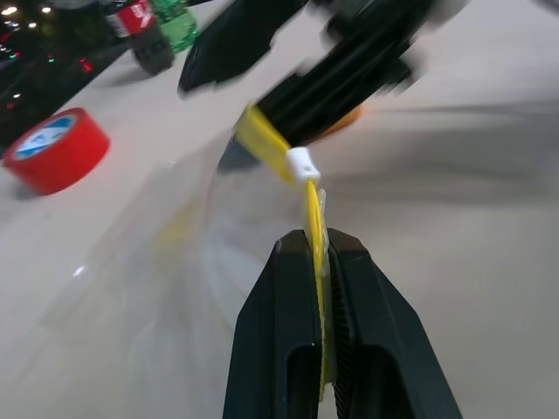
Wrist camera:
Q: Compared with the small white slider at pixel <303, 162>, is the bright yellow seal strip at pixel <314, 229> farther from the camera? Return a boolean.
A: False
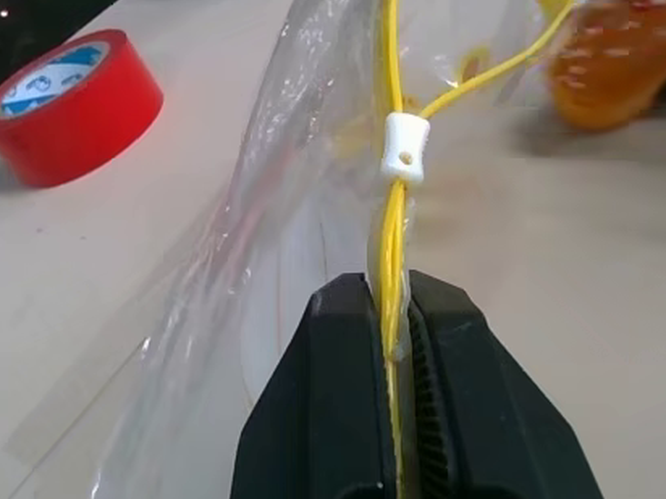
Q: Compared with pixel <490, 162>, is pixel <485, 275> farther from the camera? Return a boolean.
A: False
